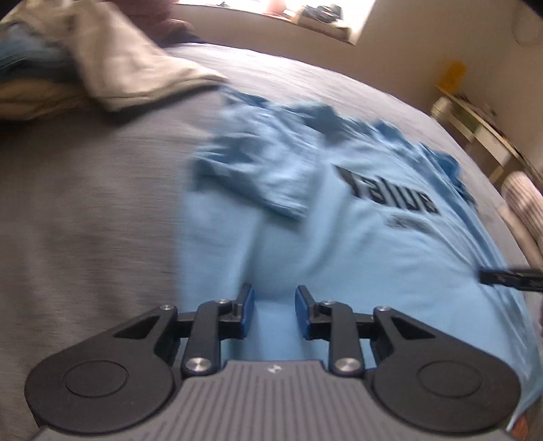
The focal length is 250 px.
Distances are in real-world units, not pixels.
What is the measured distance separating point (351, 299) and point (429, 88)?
1938 mm

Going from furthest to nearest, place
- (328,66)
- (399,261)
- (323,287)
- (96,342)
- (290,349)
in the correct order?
(328,66), (399,261), (323,287), (290,349), (96,342)

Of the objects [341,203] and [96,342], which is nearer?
[96,342]

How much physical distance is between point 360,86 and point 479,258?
0.704 metres

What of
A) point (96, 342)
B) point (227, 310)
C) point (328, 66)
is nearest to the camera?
point (96, 342)

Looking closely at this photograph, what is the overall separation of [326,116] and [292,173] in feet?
0.529

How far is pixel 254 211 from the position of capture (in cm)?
19.5

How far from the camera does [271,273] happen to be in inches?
6.57

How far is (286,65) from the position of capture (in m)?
0.623

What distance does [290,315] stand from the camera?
153mm

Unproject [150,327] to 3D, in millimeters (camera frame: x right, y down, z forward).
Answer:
(-46, 35, 81)

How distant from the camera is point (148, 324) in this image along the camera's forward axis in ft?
0.266

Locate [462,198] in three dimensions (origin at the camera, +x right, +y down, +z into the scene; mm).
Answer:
(337, -62, 360)

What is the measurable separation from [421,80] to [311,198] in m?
1.824

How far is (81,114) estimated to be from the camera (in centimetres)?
22.8

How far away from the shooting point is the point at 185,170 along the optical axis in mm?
208

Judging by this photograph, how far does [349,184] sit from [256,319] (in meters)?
0.177

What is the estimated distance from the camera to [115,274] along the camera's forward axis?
0.134 metres

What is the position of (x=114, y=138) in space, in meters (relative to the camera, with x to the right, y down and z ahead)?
(-0.165, -0.099, 0.213)

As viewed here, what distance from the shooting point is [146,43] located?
0.340 meters

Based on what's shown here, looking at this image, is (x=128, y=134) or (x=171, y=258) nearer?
(x=171, y=258)

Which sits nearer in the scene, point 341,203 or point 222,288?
point 222,288

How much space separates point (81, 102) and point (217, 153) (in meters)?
0.228
